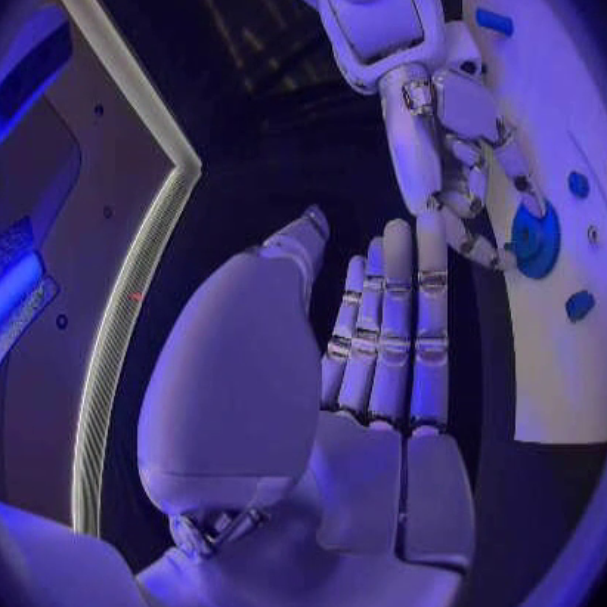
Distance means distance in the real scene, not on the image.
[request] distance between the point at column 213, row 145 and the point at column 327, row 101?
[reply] 0.97 metres
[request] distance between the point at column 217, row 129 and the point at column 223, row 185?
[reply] 0.55 metres
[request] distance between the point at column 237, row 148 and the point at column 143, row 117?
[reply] 0.73 metres
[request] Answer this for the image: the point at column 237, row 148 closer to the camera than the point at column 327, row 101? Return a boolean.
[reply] false
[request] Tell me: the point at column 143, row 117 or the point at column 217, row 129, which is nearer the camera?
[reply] the point at column 143, row 117
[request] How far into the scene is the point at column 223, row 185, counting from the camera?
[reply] 1.18 metres
